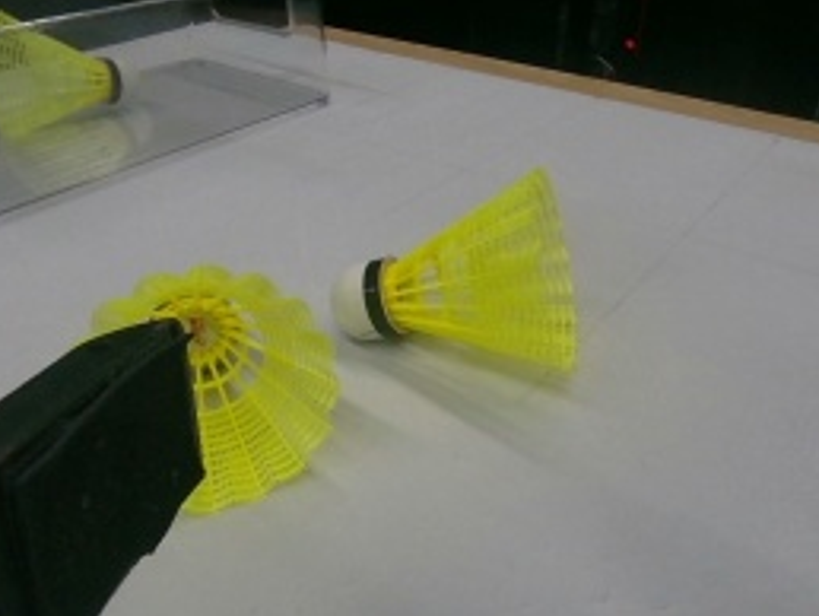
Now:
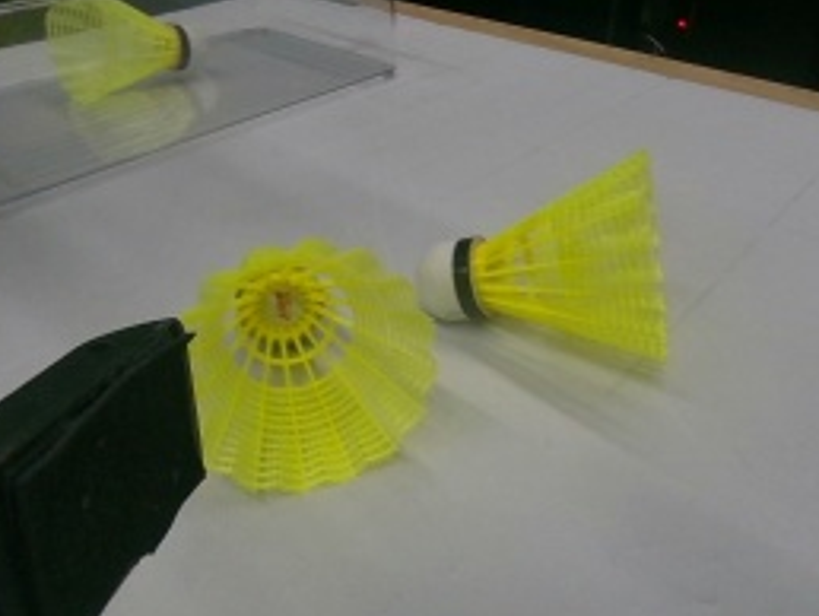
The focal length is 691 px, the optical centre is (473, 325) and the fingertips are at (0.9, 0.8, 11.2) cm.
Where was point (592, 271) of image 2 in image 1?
[499, 286]
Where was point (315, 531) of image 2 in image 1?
[222, 551]
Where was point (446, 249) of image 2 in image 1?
[358, 270]
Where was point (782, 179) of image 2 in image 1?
[698, 193]
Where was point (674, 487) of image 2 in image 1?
[578, 492]
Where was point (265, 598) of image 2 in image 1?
out of view
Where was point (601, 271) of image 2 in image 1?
[508, 286]
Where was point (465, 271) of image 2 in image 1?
[374, 291]
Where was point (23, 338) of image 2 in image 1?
out of view
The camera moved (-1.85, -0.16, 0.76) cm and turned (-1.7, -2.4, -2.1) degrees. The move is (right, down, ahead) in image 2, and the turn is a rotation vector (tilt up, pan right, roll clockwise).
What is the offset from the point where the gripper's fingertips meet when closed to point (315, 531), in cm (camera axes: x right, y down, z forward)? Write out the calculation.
Same point in image 1: (222, 551)
Lens distortion: small
With the camera's turn undone = (222, 551) rotated by (1.7, 2.4, 2.1) degrees = (249, 517)
Shift in x = 249 − 315 = -66 px
Pixels from centre = 249 − 473 = -224 px
Depth = (focal length × move right − pixels from centre × move ahead) / shift = (691 × (-1.85) − (-224) × 0.76) / (-66) = (-1278.35 − (-170.24)) / (-66) = -1108.11 / (-66) = 16.8 cm
Right of the camera = (x − centre x) × depth / focal length = (315 − 473) × 16.8 / 691 = -3.8 cm
Down from the camera = (y − centre y) × depth / focal length = (531 − 325) × 16.8 / 691 = 5.0 cm
Offset = (right, down, depth) − fingertips = (-3.8, 5.0, 16.8) − (0.9, 0.8, 11.2) = (-4.7, 4.2, 5.6) cm
Between the fingers? no
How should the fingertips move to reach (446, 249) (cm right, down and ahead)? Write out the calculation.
Same point in image 1: (358, 270)
Lens distortion: small
With the camera's turn undone = (358, 270) rotated by (1.7, 2.4, 2.1) degrees = (390, 246)
Shift in x = 390 − 446 = -56 px
Pixels from centre = 390 − 473 = -83 px
Depth = (focal length × move right − pixels from centre × move ahead) / shift = (691 × (-1.85) − (-83) × 0.76) / (-56) = (-1278.35 − (-63.08)) / (-56) = -1215.27 / (-56) = 21.7 cm
Right of the camera = (x − centre x) × depth / focal length = (446 − 473) × 21.7 / 691 = -0.8 cm
Down from the camera = (y − centre y) × depth / focal length = (249 − 325) × 21.7 / 691 = -2.4 cm
Offset = (right, down, depth) − fingertips = (-0.8, -2.4, 21.7) − (0.9, 0.8, 11.2) = (-1.7, -3.2, 10.5) cm
Between the fingers? no
